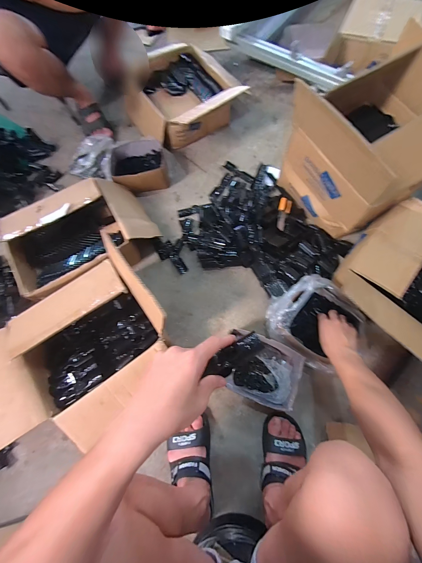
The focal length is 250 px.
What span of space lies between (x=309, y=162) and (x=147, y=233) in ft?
1.705

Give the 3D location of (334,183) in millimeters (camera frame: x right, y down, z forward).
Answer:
(324, -255, 646)

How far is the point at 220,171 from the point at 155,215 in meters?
0.311

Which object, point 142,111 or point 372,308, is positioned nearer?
point 372,308

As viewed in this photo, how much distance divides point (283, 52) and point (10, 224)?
1.111m

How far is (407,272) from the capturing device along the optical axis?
0.634m

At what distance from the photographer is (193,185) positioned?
946mm

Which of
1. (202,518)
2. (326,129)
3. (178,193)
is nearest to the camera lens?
(202,518)

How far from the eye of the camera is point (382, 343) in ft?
2.290

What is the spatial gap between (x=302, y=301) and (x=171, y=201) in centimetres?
58.3

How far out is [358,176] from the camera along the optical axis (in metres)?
0.560

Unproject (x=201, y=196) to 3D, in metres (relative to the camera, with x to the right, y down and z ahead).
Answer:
(-0.037, -0.313, 0.905)

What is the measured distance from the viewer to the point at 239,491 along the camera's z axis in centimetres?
62.0

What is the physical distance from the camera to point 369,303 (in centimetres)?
57.5

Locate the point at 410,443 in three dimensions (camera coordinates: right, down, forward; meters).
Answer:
(0.272, 0.220, 0.336)

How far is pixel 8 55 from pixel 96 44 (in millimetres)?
516

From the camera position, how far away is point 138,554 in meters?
0.285

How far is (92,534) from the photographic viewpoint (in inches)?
8.75

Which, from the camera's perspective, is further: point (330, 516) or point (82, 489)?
point (330, 516)

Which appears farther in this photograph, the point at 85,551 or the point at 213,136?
the point at 213,136

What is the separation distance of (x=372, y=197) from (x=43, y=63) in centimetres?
95.7

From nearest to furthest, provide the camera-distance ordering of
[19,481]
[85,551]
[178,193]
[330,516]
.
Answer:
[85,551], [330,516], [19,481], [178,193]

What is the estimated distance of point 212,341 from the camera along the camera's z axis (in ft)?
1.023
